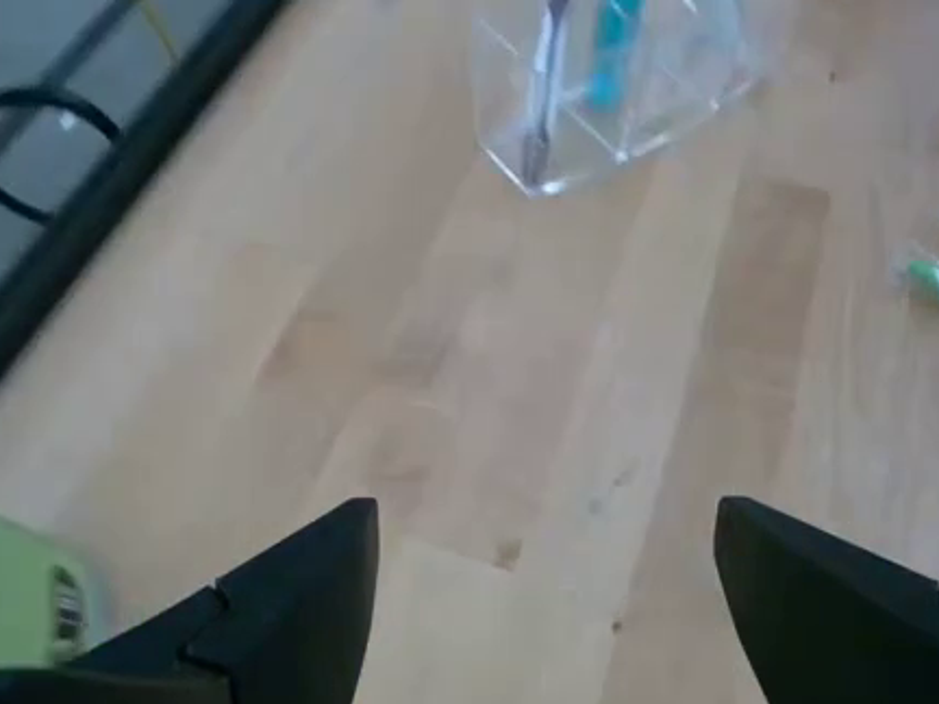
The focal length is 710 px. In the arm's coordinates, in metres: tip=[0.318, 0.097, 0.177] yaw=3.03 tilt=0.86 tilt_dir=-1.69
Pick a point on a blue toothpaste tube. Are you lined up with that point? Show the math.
Blue toothpaste tube: pixel (609, 44)
Going straight down, the gripper lands at: (504, 679)
Gap right in the image: about 0.061 m
Gap up in the image: about 0.304 m
Image right, in the arm's axes = (cos(yaw), sin(yaw)) = (cos(3.03), sin(3.03)) = (-0.994, 0.111)
Image up, in the arm's axes = (-sin(yaw), cos(yaw)) = (-0.111, -0.994)
Move = gap right * image right + gap up * image up = 0.061 * (-0.994, 0.111) + 0.304 * (-0.111, -0.994) = (-0.094, -0.295) m
Target = tip + move = (0.318, 0.097) + (-0.094, -0.295) = (0.224, -0.198) m
Length of the move = sqrt((-0.094)^2 + (-0.295)^2) = 0.310 m
Lined up (within 0.02 m)? 0.310 >= 0.02, so no
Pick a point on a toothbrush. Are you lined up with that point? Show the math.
Toothbrush: pixel (542, 88)
Going straight down, the gripper lands at: (504, 679)
Gap right in the image: about 0.023 m
Gap up in the image: about 0.261 m
Image right, in the arm's axes = (cos(yaw), sin(yaw)) = (cos(3.03), sin(3.03)) = (-0.994, 0.111)
Image up, in the arm's axes = (-sin(yaw), cos(yaw)) = (-0.111, -0.994)
Move = gap right * image right + gap up * image up = 0.023 * (-0.994, 0.111) + 0.261 * (-0.111, -0.994) = (-0.052, -0.257) m
Target = tip + move = (0.318, 0.097) + (-0.052, -0.257) = (0.266, -0.160) m
Length of the move = sqrt((-0.052)^2 + (-0.257)^2) = 0.262 m
Lined up (within 0.02 m)? 0.262 >= 0.02, so no
